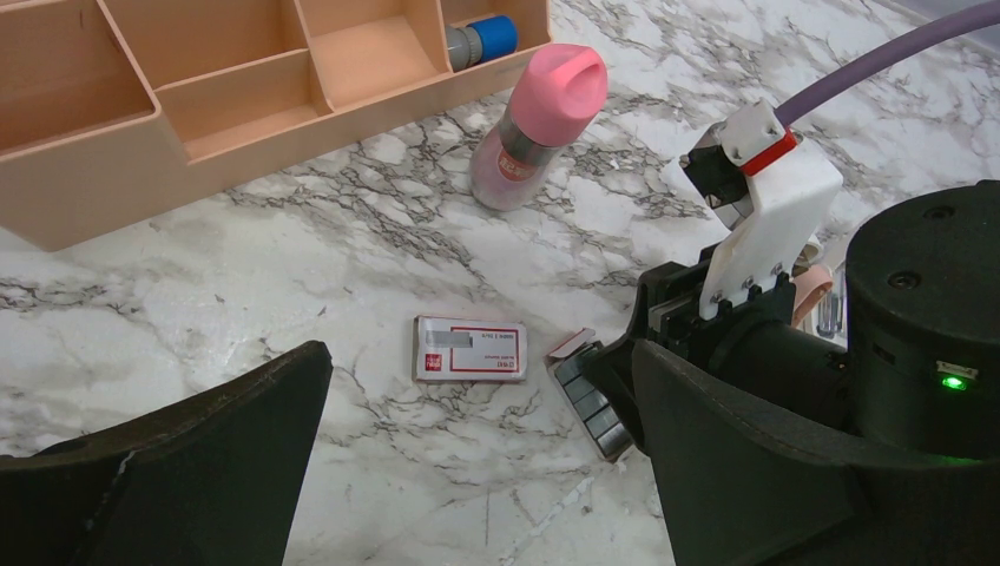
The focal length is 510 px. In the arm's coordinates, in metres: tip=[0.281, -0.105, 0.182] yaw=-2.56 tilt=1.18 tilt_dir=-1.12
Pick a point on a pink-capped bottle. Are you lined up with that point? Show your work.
Pink-capped bottle: at (560, 91)
Where the gripper would land if it went straight down: (399, 398)
Gap right in the picture ≈ 0.047 m
Gap up in the picture ≈ 0.130 m
Picture right, in the arm's axes = (cos(yaw), sin(yaw)) = (cos(-2.56), sin(-2.56)) = (-0.836, -0.549)
Picture up, in the arm's axes = (-sin(yaw), cos(yaw)) = (0.549, -0.836)
Move = gap right × picture right + gap up × picture up = 0.047 × (-0.836, -0.549) + 0.130 × (0.549, -0.836) = (0.032, -0.134) m
Goal = tip + move = (0.281, -0.105) + (0.032, -0.134) = (0.313, -0.239) m
Distance to move = √(0.032² + (-0.134)²) = 0.138 m
Lined up (within 0.02 m)? 0.138 ≥ 0.02, so no
